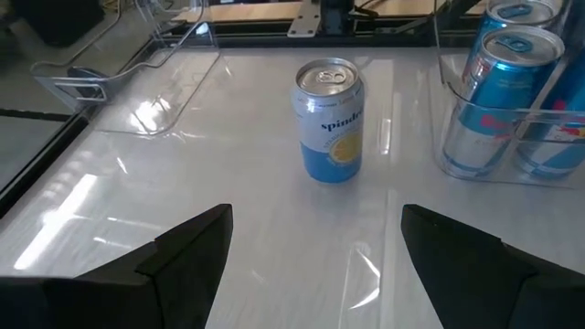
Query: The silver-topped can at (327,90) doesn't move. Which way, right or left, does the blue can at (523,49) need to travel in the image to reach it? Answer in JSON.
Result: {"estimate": "left"}
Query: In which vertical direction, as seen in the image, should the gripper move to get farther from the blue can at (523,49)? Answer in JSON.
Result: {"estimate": "down"}
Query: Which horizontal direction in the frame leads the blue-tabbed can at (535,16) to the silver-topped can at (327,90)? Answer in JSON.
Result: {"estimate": "left"}
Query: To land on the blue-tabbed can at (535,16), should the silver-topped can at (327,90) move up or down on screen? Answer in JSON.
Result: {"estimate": "up"}
